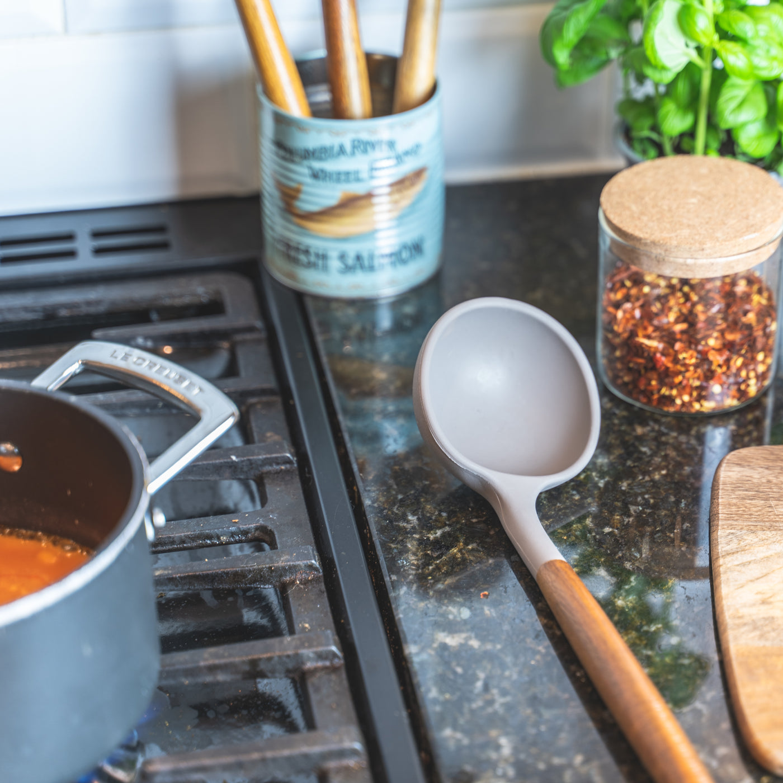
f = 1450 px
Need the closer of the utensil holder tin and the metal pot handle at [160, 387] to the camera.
the metal pot handle
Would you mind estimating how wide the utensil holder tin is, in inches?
approximately 3.9 inches
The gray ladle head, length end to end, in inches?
approximately 5.2 inches
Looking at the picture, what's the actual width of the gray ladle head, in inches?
approximately 3.4 inches
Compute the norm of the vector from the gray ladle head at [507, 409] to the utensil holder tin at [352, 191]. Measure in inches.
approximately 6.2 inches
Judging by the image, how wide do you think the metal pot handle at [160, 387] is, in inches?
approximately 3.0 inches
